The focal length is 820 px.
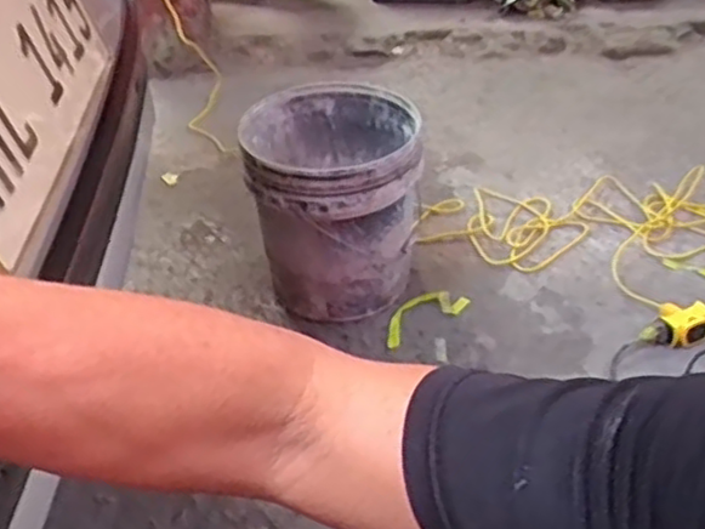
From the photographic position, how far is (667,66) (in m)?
2.063

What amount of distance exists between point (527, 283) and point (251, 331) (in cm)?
114.2

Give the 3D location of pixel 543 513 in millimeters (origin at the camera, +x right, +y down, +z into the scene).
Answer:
(69, 90, 296)

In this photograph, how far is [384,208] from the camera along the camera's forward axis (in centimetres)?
128.2

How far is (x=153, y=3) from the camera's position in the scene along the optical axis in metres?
2.071

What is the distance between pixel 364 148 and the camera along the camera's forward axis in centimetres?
147.2

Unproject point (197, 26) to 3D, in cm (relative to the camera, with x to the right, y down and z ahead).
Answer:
(-41.1, -63.1, 218.0)

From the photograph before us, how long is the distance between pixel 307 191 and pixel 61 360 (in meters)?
0.961

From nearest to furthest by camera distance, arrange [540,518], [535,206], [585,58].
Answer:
[540,518]
[535,206]
[585,58]

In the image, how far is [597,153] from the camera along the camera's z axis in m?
1.838

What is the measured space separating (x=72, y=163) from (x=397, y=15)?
177.5 cm

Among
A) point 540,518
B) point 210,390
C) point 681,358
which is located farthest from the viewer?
point 681,358

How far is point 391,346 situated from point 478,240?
0.310 meters

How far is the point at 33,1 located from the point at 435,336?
2.823ft

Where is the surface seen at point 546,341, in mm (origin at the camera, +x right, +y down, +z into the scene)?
(316, 125, 1328)

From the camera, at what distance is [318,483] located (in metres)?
0.342

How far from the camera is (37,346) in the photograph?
29.7cm

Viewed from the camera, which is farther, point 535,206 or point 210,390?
point 535,206

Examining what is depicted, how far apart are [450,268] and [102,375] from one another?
48.01 inches

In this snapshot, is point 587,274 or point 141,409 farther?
point 587,274

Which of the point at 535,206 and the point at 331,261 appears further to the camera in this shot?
the point at 535,206

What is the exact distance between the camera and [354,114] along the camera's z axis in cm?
144.9

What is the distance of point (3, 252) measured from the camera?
1.898ft
